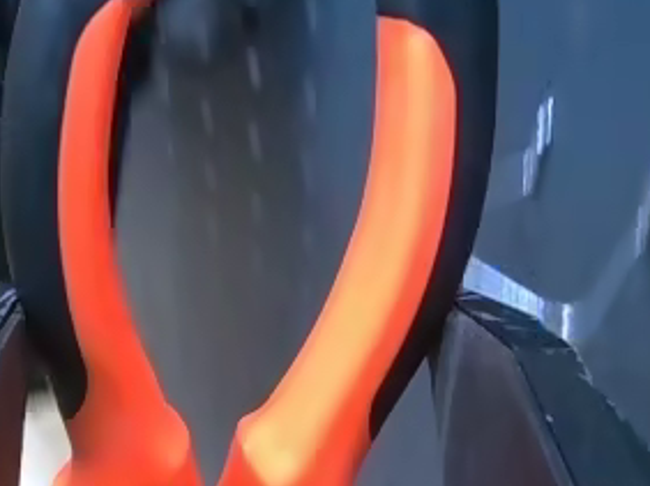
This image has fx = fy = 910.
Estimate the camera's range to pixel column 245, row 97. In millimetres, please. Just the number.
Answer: 290
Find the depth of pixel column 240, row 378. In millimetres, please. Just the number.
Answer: 372
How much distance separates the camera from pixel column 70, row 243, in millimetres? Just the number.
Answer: 117
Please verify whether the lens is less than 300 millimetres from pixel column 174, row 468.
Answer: Yes.
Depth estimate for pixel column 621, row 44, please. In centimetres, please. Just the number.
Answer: 19.1
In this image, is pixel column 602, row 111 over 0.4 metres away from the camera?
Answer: No.
